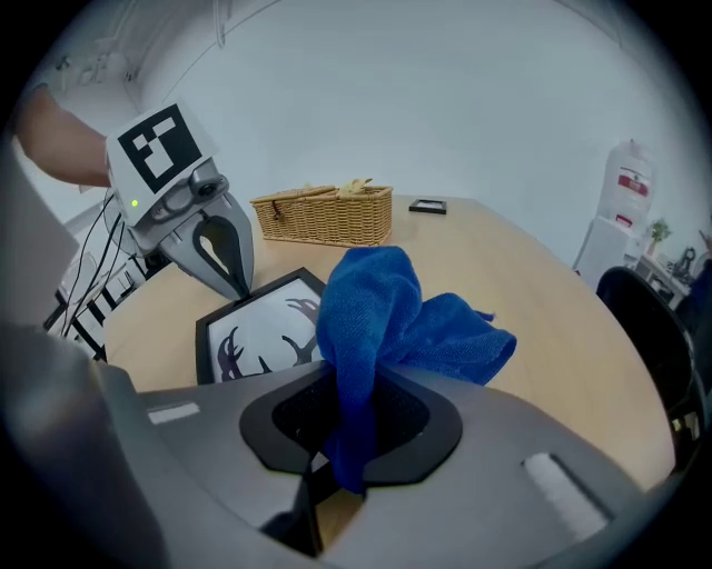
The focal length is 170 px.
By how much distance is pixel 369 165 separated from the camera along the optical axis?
0.73 metres

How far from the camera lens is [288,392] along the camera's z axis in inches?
2.40

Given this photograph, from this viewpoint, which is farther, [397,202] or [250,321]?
[397,202]

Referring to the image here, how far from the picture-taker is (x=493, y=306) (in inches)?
5.69

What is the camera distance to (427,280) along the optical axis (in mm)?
192

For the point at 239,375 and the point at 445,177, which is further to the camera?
the point at 445,177

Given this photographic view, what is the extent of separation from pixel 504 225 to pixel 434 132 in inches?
22.31

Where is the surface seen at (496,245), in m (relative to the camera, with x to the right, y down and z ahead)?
(0.265, -0.067, 0.257)

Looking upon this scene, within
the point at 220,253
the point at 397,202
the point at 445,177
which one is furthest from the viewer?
the point at 445,177

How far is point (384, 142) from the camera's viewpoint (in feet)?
2.16

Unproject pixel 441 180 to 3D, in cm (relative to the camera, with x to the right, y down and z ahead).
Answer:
(41.5, -48.6, 69.2)

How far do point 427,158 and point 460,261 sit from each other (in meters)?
0.72

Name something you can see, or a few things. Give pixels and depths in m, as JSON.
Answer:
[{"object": "blue microfibre cloth", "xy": [389, 307], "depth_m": 0.099}]

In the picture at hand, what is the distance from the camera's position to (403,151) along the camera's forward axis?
661 millimetres

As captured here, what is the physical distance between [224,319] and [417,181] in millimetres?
897

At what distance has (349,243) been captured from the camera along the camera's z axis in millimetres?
289

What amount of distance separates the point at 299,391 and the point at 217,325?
0.15 meters

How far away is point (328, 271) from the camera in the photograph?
23.0cm
